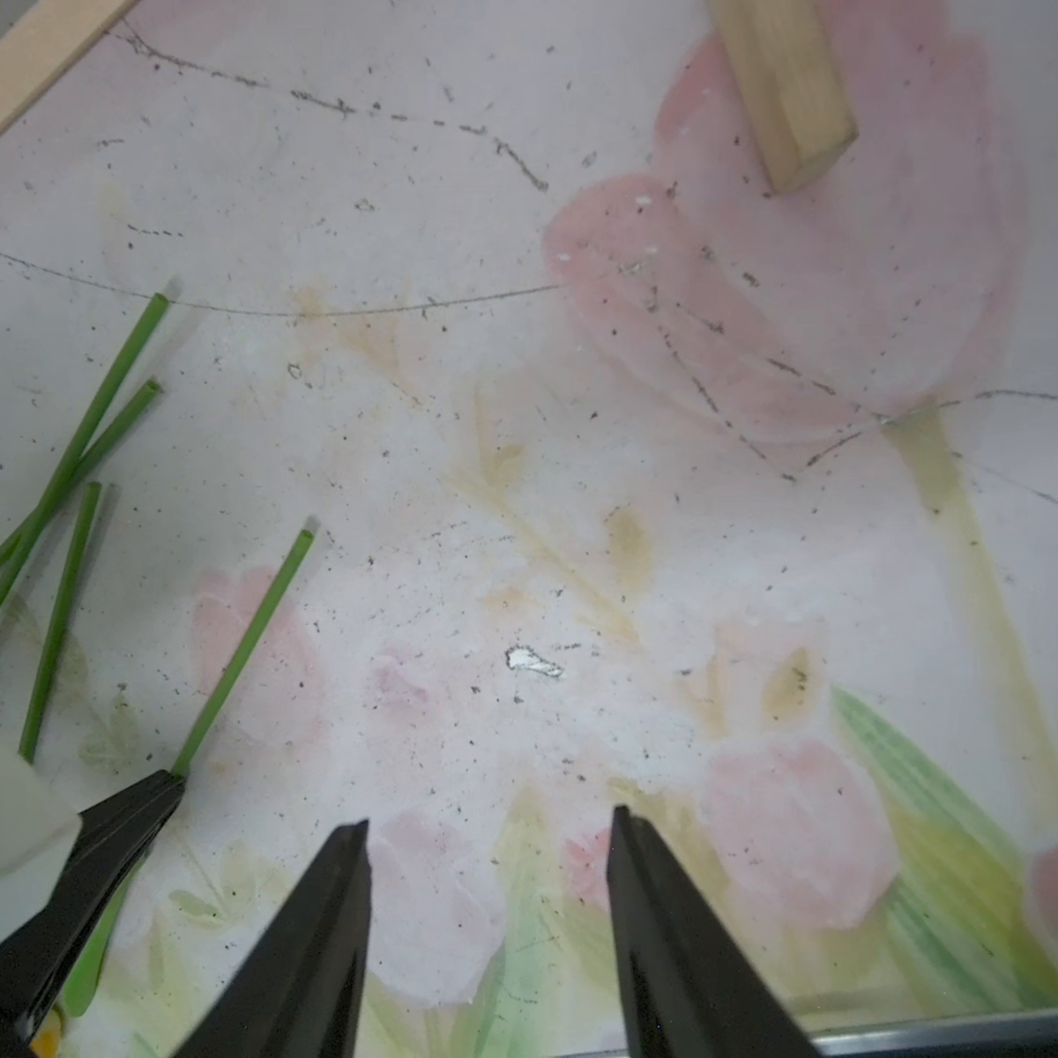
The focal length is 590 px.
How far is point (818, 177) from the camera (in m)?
0.144
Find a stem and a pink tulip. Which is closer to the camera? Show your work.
Stem: pixel (918, 438), depth: about 15.0 cm
Pink tulip: pixel (794, 817), depth: about 17.6 cm
Comparison: 15.0 < 17.6
Answer: stem
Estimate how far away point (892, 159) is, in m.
0.140
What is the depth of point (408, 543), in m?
0.192
